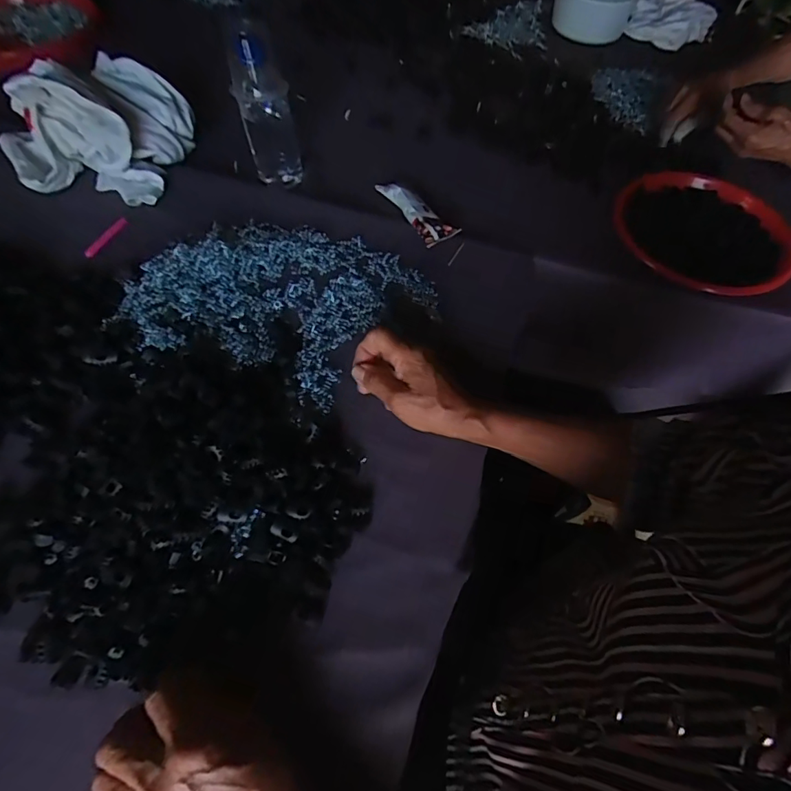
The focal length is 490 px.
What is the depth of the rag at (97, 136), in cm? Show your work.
Edge pixels: (0, 138), (194, 138)
True span ≈ 23.9 cm
Span in pixels = 194 - 0 = 194 px
Distance from the camera = focal length × true span / span in pixels = 490 × 23.9 / 194 = 60.4 cm
